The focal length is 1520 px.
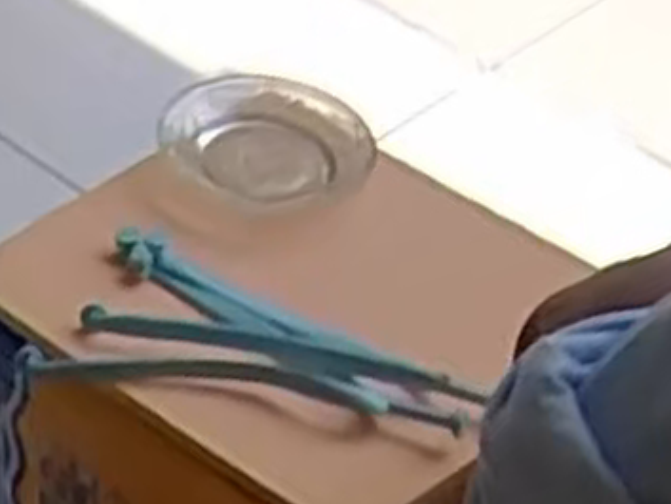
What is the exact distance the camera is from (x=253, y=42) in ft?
4.928

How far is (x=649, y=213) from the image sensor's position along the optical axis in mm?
1420

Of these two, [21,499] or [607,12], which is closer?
[21,499]

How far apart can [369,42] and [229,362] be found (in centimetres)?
91.5

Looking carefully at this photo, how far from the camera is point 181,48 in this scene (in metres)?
1.457

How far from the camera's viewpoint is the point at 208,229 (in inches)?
28.79

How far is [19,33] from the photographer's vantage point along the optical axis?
133.4cm

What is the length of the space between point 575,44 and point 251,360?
2.578 feet

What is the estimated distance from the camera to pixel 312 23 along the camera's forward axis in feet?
4.953

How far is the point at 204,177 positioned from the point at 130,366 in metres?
0.129

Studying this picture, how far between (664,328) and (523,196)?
1.049 m

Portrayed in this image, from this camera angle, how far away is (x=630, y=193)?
1.414 m

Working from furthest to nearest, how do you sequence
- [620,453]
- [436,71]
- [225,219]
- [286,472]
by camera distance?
[436,71], [225,219], [286,472], [620,453]

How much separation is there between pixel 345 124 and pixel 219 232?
110 millimetres

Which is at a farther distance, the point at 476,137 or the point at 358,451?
the point at 476,137

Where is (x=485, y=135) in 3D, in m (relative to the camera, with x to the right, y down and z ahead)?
(0.128, -0.099, 1.333)

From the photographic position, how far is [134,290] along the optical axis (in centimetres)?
70.6

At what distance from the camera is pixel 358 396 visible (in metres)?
0.671

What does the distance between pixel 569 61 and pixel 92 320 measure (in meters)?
0.789

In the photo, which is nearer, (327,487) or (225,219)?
(327,487)

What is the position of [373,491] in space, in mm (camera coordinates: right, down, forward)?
(16, 103, 655)

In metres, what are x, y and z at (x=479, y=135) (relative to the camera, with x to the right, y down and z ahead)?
(0.122, -0.099, 1.327)

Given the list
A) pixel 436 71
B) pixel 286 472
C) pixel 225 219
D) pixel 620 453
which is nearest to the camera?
pixel 620 453
